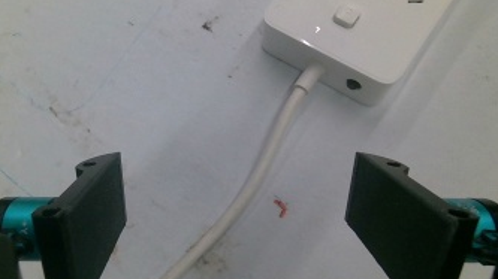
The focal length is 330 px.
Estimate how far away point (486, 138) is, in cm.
18.6
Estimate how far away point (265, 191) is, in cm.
19.9
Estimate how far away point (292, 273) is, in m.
0.187
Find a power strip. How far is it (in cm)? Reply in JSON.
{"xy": [358, 32], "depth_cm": 18.1}
